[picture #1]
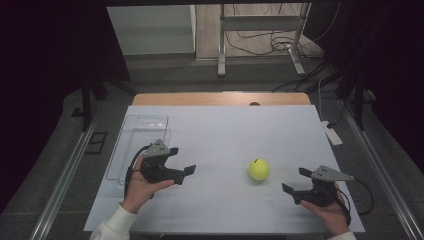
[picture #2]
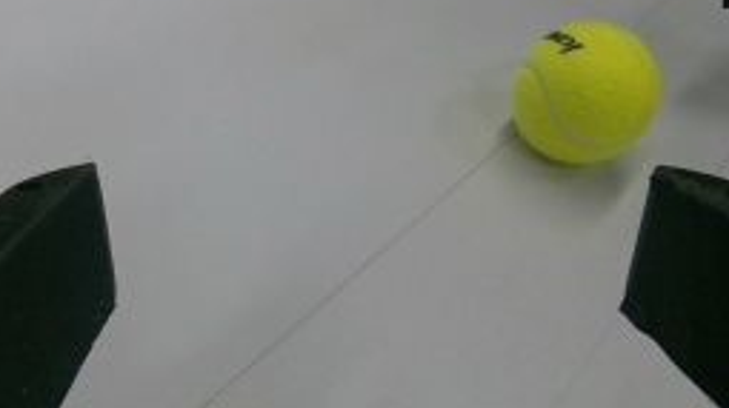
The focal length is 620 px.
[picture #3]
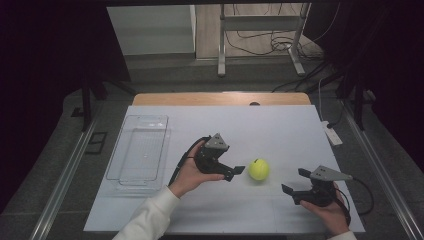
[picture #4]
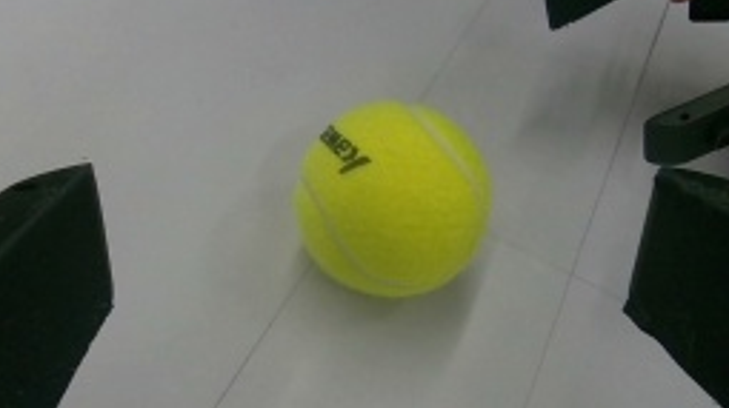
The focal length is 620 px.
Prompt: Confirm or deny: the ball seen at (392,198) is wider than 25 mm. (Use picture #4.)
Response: yes

